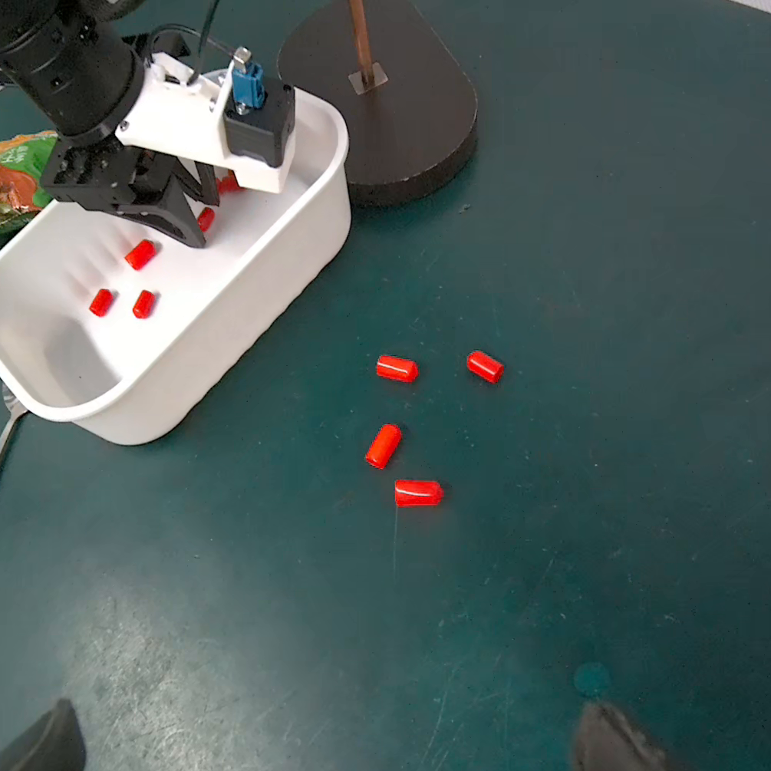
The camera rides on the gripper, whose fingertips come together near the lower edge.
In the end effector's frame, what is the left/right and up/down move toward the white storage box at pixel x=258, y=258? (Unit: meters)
left 0.035 meters / up 0.048 meters

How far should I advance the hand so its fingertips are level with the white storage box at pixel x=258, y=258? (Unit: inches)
9.5 inches

